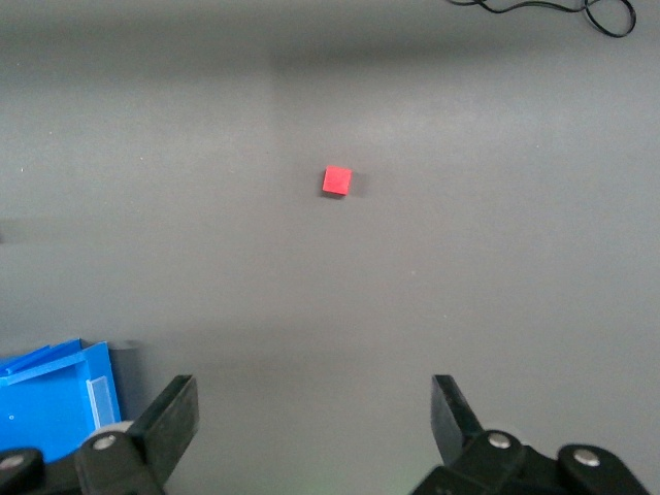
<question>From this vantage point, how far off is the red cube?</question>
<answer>57.6 cm.</answer>
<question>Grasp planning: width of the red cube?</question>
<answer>3.7 cm.</answer>
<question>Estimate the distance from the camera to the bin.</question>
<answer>67.1 cm.</answer>
